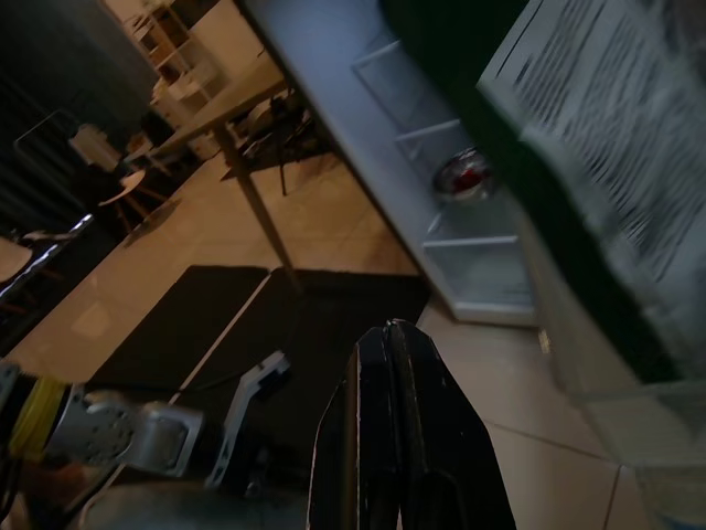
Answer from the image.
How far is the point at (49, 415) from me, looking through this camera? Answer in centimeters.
Roughly 30.8cm from the viewpoint.
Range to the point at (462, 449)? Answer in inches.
It's roughly 2.6in from the lens.
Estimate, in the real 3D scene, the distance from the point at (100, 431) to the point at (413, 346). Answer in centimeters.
Approximately 33.0cm.
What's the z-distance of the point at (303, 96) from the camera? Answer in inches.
Maybe 28.6in.
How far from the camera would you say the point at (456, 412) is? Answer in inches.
Looks like 2.9in.
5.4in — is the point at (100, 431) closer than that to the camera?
No
